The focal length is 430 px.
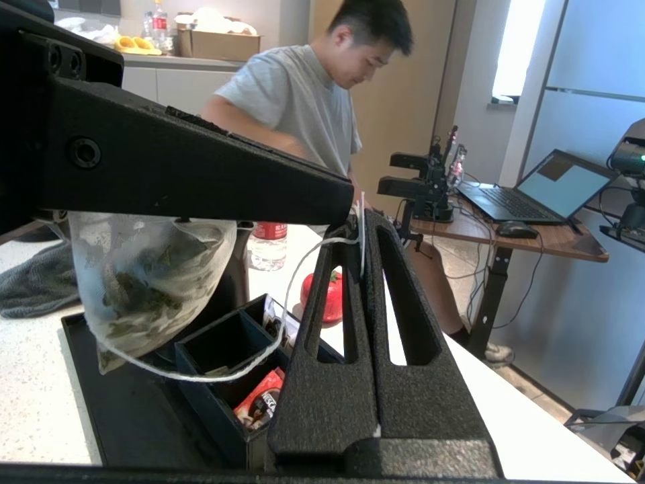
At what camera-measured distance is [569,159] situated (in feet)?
4.755

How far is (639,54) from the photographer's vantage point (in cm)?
134.7

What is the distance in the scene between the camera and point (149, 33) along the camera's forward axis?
2175mm

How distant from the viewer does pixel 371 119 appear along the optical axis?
292.9 cm

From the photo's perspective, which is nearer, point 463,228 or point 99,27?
point 463,228

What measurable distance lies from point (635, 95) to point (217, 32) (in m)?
1.823

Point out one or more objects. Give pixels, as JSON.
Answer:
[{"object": "tea bag", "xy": [144, 286]}]

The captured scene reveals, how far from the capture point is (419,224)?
1.295m

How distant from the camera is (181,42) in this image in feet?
7.108

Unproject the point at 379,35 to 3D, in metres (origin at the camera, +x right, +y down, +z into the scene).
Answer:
(0.148, -0.535, 1.119)

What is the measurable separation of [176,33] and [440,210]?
1732 millimetres

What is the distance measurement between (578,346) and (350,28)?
4.373 ft

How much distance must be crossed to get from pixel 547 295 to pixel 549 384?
0.352 m

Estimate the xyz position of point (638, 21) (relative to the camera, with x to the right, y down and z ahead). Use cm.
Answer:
(98.7, -69.0, 134.1)

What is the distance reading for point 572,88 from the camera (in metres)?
1.557

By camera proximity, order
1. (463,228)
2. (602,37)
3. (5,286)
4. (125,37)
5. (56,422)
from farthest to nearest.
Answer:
(125,37)
(602,37)
(463,228)
(5,286)
(56,422)

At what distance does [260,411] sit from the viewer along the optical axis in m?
0.433

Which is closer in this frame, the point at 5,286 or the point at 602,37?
the point at 5,286
